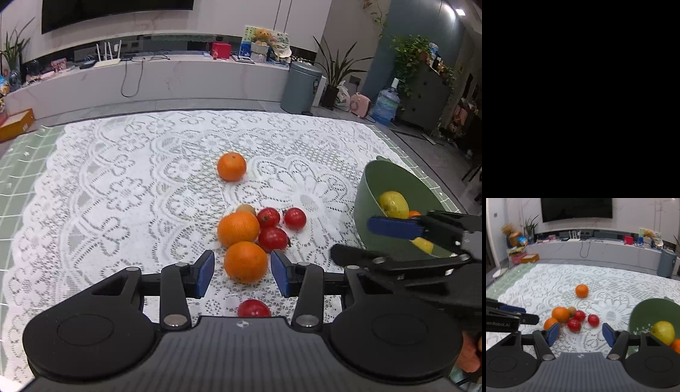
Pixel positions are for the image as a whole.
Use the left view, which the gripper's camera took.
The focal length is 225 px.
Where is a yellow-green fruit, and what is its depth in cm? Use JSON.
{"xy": [393, 204], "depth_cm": 28.7}
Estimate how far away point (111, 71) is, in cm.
116.4
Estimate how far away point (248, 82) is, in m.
1.565
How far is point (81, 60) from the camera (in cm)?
116.8
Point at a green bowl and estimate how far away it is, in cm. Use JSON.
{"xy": [366, 193], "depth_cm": 26.0}
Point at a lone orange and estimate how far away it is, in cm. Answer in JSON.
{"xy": [231, 166], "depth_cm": 32.1}
